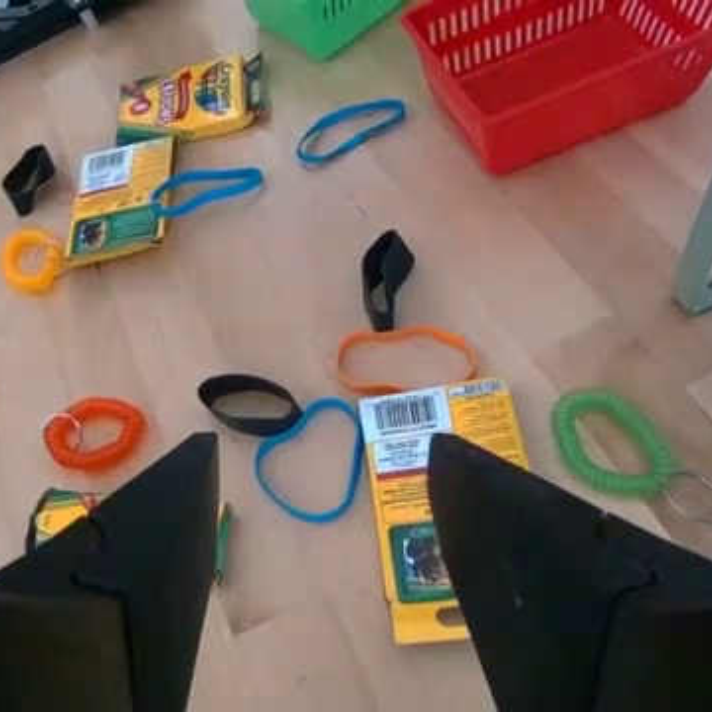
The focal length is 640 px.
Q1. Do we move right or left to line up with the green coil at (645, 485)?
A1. Relative to the end effector, the green coil at (645, 485) falls on the right.

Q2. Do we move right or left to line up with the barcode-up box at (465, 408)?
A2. Relative to the end effector, the barcode-up box at (465, 408) falls on the right.

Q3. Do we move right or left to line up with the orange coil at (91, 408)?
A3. Relative to the end effector, the orange coil at (91, 408) falls on the left.

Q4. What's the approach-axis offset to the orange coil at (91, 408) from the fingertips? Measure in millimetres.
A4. Counting only the direction the gripper points, the orange coil at (91, 408) is ahead of the jaw tips by 235 millimetres.

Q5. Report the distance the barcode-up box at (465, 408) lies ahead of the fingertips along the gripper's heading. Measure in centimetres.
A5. The forward offset of the barcode-up box at (465, 408) from the gripper's fingertips along the approach axis is 17.8 centimetres.

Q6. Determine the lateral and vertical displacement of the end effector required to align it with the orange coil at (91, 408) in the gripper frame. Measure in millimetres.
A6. To center the orange coil at (91, 408) on the tool axis, the gripper moves 114 millimetres to the left and 102 millimetres down.

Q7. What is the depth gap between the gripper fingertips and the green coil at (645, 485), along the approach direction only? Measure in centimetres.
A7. Ignoring sideways offset, the green coil at (645, 485) is ahead of the fingertips along the approach axis by 14.1 centimetres.

